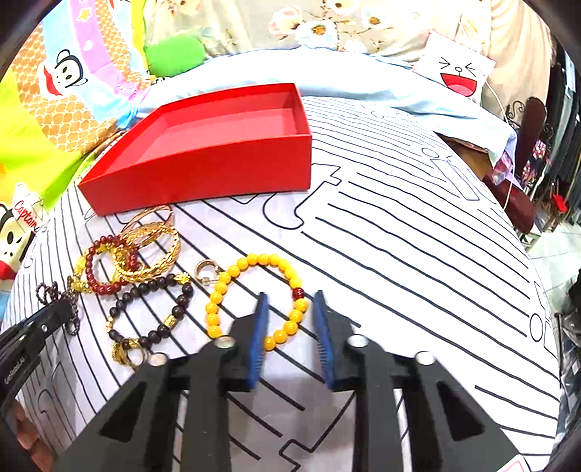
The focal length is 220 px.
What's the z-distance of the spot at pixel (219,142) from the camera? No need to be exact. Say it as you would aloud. Twenty-six centimetres
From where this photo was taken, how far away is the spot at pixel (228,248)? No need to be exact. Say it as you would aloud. Fifteen centimetres
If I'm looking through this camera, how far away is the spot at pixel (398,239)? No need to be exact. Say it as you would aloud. Fifteen centimetres
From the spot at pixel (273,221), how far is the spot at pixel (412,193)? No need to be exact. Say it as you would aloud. Thirteen centimetres
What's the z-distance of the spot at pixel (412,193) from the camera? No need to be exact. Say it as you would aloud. Eighteen centimetres
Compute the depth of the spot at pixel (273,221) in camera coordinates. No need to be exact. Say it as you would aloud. Seventeen centimetres
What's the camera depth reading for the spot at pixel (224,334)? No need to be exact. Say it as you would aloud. Twelve centimetres
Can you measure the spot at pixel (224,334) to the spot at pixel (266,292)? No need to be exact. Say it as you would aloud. Four centimetres
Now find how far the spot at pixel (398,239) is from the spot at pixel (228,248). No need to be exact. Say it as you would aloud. Twelve centimetres
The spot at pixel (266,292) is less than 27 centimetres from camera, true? Yes
